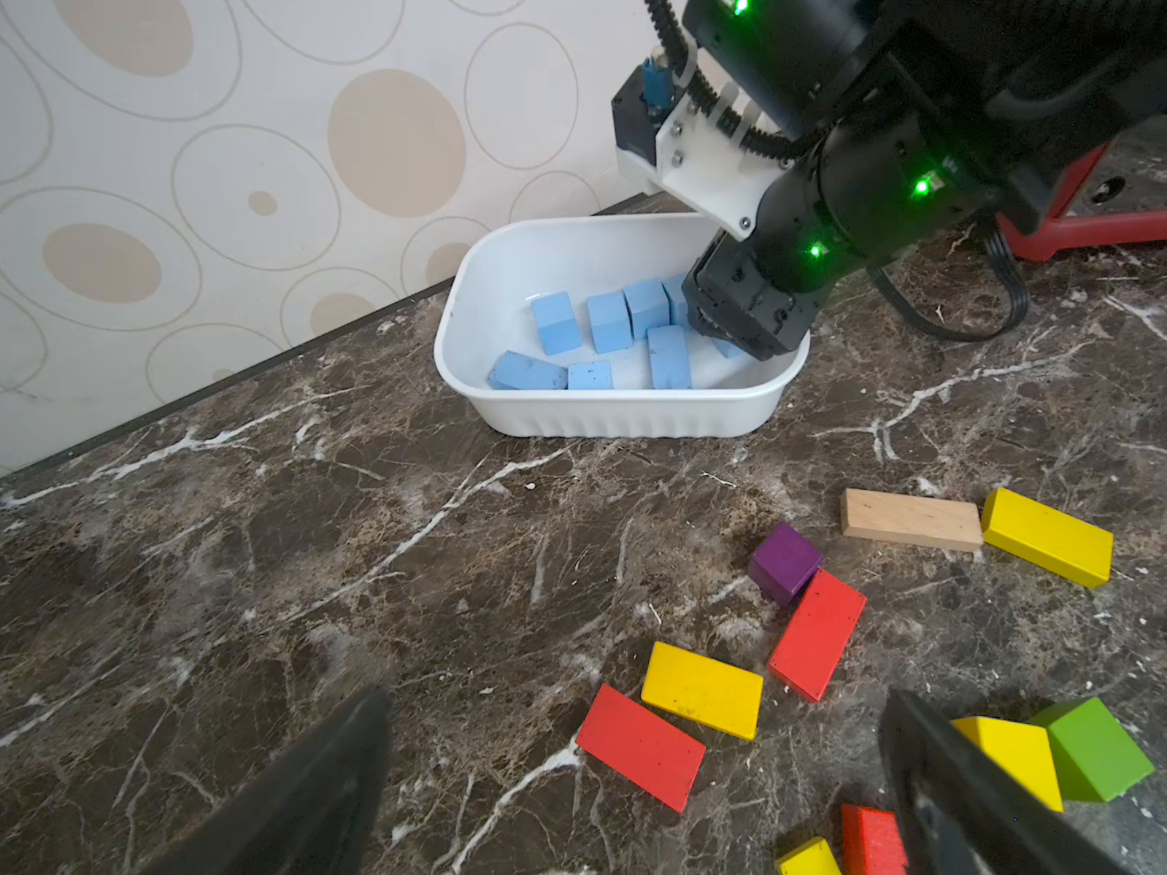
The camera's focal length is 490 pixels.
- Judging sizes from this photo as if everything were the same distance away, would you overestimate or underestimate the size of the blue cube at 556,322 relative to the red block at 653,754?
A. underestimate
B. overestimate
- A
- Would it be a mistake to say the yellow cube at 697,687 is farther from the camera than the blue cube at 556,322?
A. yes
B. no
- A
